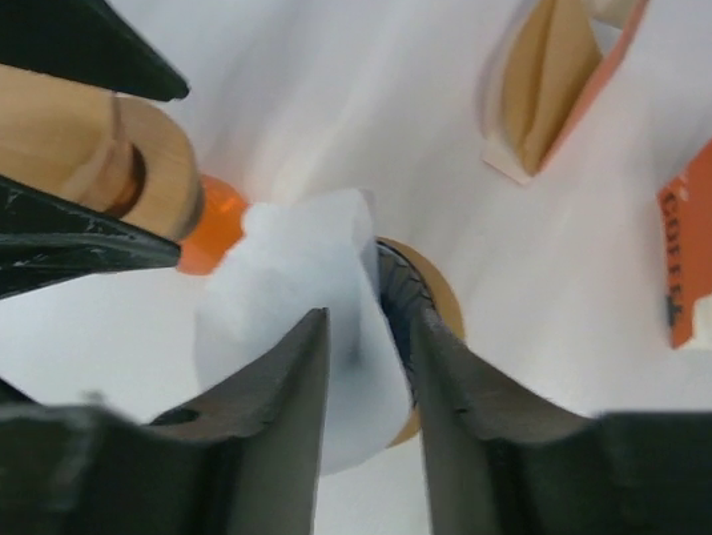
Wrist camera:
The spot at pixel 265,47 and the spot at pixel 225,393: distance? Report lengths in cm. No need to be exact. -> 48cm
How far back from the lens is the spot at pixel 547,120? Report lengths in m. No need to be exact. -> 0.39m
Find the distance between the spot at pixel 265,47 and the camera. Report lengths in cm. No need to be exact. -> 51cm
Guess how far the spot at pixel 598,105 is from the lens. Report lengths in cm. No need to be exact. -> 43cm
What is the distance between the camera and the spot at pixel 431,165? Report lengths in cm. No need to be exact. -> 45cm
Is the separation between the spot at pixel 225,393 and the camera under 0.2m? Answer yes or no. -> yes
